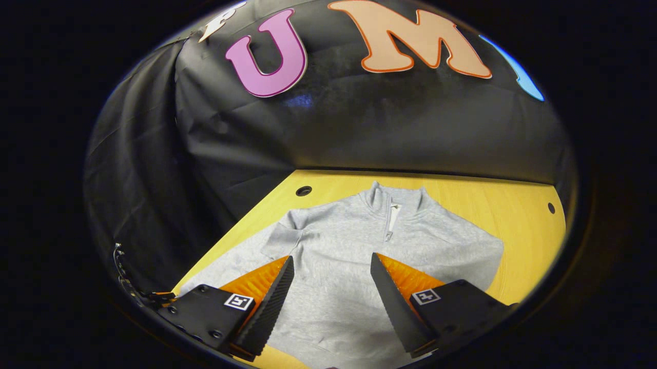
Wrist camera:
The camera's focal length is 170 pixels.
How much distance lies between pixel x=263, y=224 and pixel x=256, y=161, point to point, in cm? I'd say 31.1 cm.
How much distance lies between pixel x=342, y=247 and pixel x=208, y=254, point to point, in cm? I'd say 38.1 cm.
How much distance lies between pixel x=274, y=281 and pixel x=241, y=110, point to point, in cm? I'd say 57.9 cm.
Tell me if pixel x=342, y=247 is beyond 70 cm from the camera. No
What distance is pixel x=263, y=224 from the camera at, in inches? 17.2 in or so.
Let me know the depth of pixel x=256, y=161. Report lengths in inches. It's 23.8 in away.
